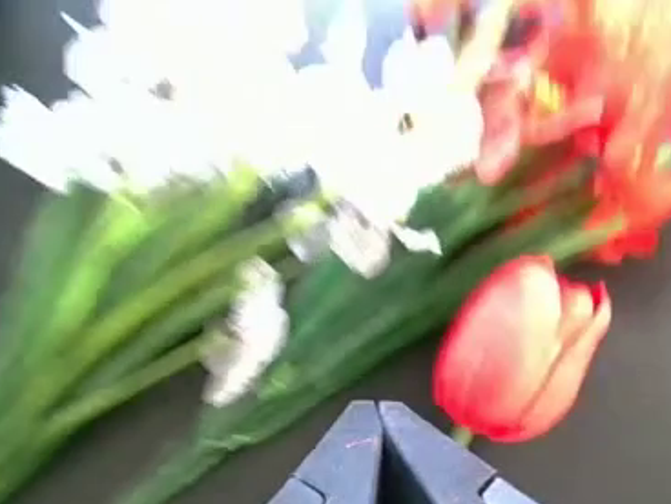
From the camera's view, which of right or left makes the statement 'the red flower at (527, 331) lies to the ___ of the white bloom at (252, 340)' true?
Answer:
right
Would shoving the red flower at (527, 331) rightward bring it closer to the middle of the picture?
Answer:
no
